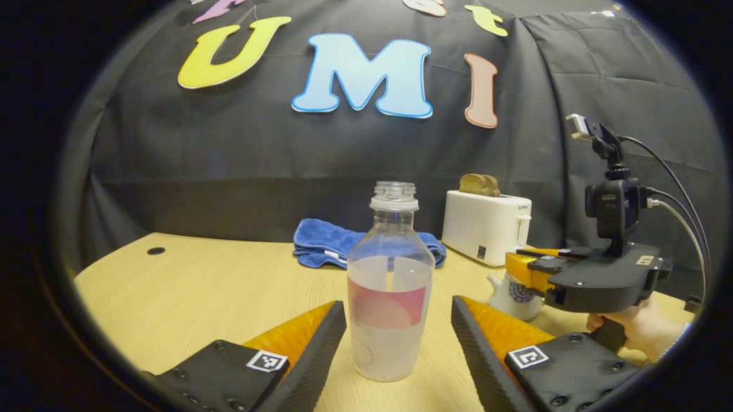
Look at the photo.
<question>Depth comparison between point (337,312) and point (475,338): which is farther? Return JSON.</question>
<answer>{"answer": "point (337,312)"}</answer>
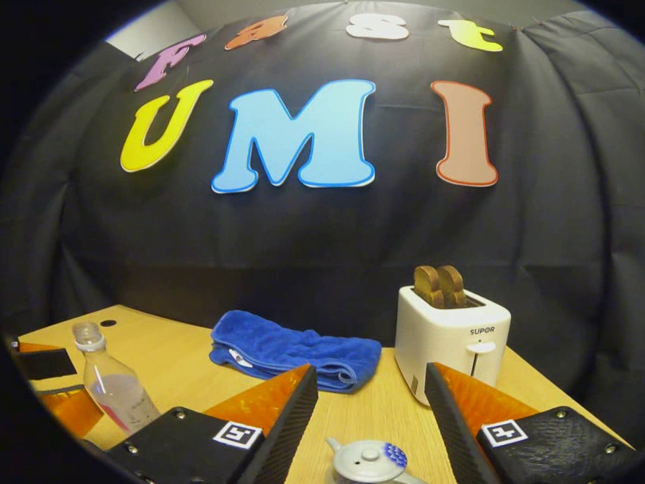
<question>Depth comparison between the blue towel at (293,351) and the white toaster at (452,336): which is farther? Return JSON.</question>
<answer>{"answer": "blue towel"}</answer>
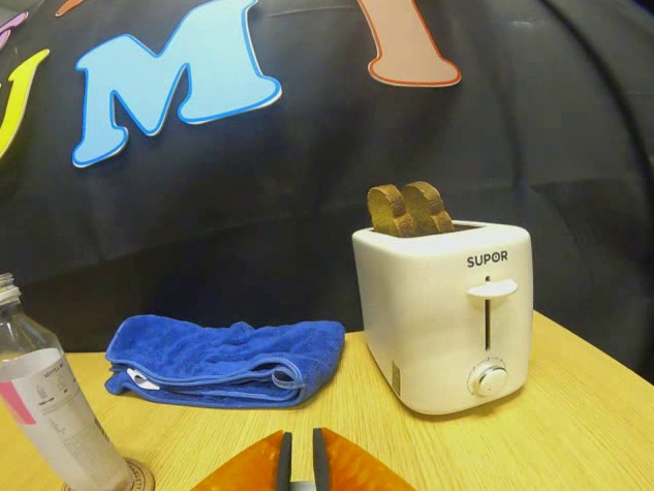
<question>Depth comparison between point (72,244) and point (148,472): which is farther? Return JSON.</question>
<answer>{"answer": "point (72,244)"}</answer>
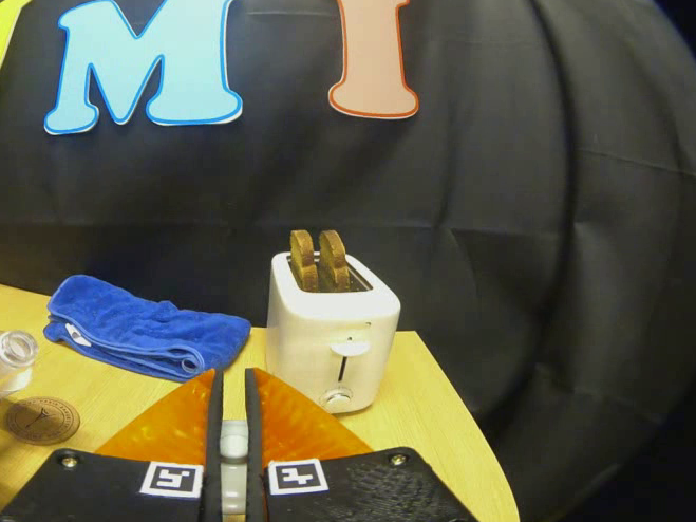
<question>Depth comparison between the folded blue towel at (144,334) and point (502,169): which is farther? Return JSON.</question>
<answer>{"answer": "point (502,169)"}</answer>
